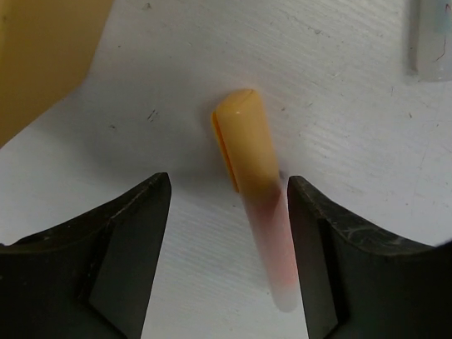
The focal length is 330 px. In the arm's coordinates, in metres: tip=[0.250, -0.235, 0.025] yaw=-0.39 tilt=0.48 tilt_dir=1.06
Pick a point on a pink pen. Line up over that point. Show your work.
Pink pen: pixel (257, 181)
Going straight down, the gripper lands at: (226, 175)
Gap right in the image ≈ 0.013 m
Gap up in the image ≈ 0.002 m
Image right, in the arm's axes = (cos(yaw), sin(yaw)) = (cos(-0.39), sin(-0.39)) = (0.925, -0.380)
Image up, in the arm's axes = (-sin(yaw), cos(yaw)) = (0.380, 0.925)
Move = gap right · image right + gap up · image up = 0.013 · (0.925, -0.380) + 0.002 · (0.380, 0.925) = (0.013, -0.003) m
Goal = tip + move = (0.250, -0.235) + (0.013, -0.003) = (0.263, -0.238) m
Distance to move = √(0.013² + (-0.003)²) = 0.013 m
Lined up before moving (within 0.02 m)? 0.013 < 0.02, so yes
